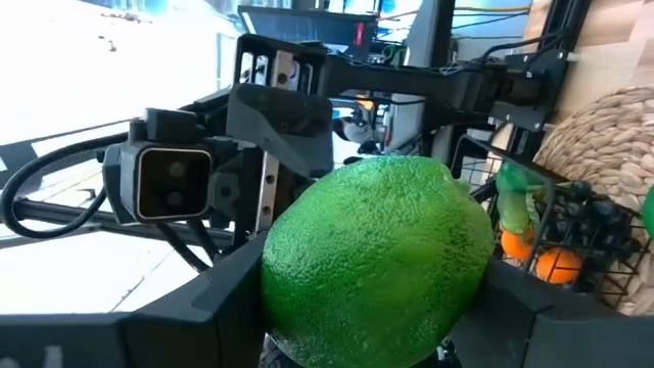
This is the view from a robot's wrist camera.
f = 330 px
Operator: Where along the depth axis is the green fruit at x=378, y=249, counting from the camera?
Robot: About 68 mm.
